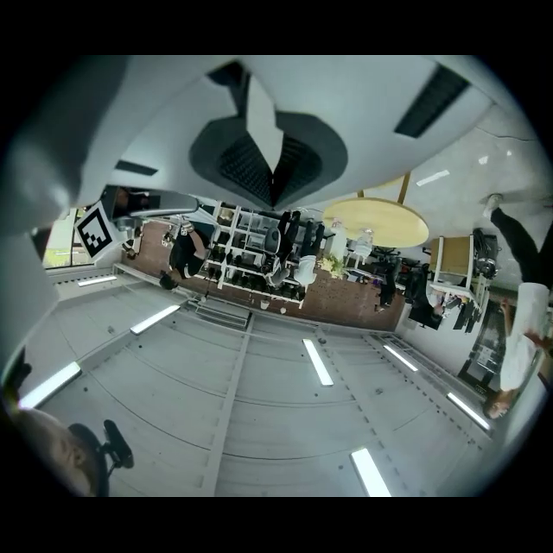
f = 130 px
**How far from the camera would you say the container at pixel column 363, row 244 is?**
0.65 meters

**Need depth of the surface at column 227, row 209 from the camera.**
2.73 meters

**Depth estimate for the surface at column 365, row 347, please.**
3.38 meters

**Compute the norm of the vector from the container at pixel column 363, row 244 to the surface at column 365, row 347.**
4.42 meters

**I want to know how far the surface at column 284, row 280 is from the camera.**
2.98 meters

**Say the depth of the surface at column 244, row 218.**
2.82 meters

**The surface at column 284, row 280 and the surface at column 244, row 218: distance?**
1.72 meters

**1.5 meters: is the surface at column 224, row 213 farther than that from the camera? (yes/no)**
Yes

